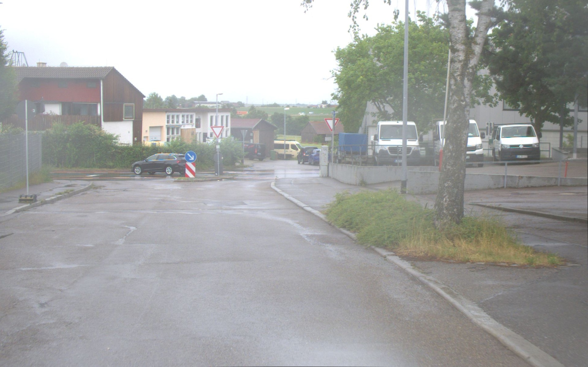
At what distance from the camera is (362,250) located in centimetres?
1619

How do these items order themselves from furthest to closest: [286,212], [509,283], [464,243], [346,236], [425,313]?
1. [286,212]
2. [346,236]
3. [464,243]
4. [509,283]
5. [425,313]

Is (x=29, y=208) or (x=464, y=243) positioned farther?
(x=29, y=208)

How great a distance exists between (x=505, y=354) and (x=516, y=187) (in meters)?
23.9

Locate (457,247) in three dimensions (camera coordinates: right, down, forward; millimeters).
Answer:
(2342, 952, 14819)

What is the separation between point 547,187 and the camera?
102ft

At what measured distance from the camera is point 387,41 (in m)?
56.1

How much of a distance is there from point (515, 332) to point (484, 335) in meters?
0.26

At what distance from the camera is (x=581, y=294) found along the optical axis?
10.7 m

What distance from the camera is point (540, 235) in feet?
54.8

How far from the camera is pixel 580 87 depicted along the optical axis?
16.5m

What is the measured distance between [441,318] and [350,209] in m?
11.4

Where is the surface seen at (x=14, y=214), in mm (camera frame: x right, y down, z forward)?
(-6607, 821, 24989)

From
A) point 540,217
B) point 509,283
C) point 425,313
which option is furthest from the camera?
point 540,217

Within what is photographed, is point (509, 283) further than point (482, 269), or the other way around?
point (482, 269)

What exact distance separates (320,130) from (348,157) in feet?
27.0

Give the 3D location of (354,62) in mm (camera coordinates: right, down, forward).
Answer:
(3484, -6544, 58760)

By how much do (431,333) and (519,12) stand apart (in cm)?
811

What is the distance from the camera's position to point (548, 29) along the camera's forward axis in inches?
639

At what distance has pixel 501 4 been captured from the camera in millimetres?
17835

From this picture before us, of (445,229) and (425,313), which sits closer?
(425,313)

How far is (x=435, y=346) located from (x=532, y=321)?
140 cm

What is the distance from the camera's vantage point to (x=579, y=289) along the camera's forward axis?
1111cm
